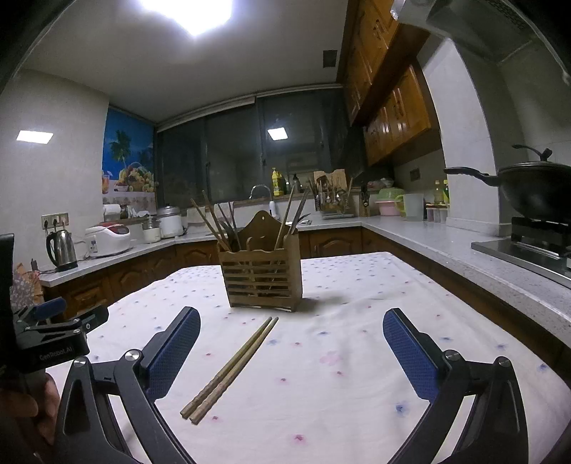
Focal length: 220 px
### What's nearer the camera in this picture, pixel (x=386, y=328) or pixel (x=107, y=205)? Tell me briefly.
Closer: pixel (x=386, y=328)

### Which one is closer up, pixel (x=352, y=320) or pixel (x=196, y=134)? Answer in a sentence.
Pixel (x=352, y=320) is nearer.

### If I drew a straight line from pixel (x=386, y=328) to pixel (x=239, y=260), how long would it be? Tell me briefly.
Best guess: 33.6 centimeters.

